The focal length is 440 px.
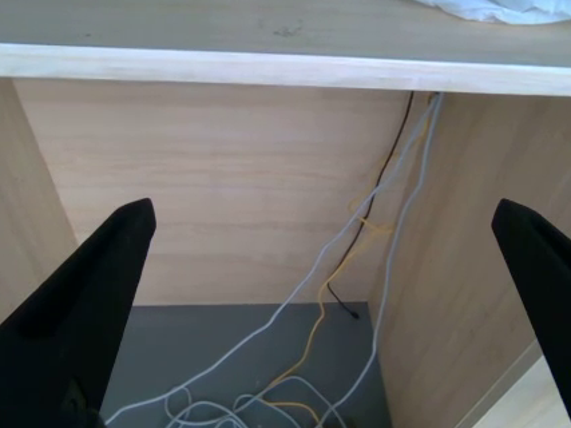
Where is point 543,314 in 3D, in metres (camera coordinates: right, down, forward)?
(0.063, 0.025, 0.103)

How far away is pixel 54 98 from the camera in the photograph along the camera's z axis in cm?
76.2

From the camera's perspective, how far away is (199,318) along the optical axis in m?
1.19

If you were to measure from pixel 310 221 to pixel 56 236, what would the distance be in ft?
1.77

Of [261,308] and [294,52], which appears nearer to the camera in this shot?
[294,52]

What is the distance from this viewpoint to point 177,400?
3.449 ft

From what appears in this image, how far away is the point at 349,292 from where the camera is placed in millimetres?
1211

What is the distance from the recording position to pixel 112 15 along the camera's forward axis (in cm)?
28.5

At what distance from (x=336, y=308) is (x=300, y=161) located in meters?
0.52

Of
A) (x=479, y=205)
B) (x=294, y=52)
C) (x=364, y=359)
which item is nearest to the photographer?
(x=294, y=52)

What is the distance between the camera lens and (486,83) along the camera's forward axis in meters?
0.28

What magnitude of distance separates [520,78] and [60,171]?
0.84 m

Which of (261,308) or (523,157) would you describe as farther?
(261,308)

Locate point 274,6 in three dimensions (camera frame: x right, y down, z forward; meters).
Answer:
(-0.008, -0.145, 0.307)

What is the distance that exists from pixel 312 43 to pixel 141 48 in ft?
0.34

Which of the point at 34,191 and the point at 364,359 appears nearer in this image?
the point at 34,191

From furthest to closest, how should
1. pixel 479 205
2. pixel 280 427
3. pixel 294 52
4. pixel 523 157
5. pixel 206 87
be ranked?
pixel 280 427 > pixel 206 87 > pixel 479 205 > pixel 523 157 > pixel 294 52

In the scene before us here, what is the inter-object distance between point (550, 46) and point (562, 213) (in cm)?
26.9

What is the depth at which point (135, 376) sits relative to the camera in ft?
3.56

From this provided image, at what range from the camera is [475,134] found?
67.1 centimetres

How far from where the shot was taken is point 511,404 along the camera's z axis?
62.0 cm

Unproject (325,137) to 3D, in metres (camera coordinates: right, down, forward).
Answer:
(0.078, -0.148, 0.853)

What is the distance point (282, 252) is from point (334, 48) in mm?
837
